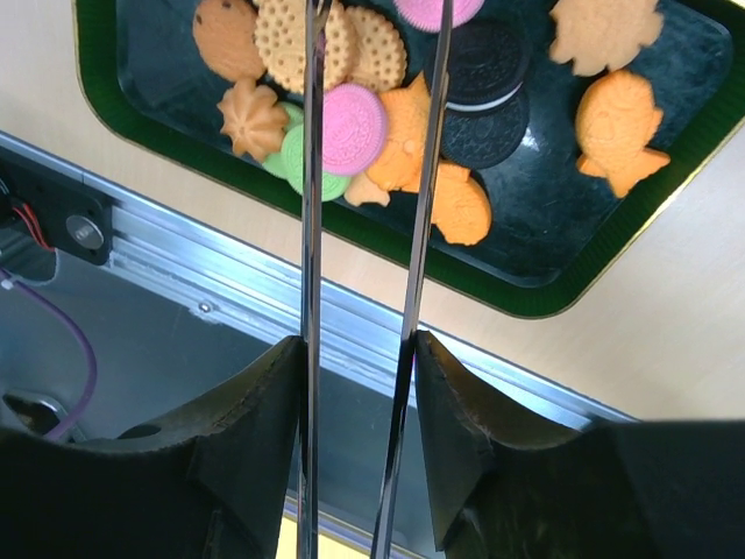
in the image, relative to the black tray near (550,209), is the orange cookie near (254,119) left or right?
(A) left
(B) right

(A)

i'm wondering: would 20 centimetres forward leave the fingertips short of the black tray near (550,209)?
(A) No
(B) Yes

(A)

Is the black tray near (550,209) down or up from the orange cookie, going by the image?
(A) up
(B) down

(B)

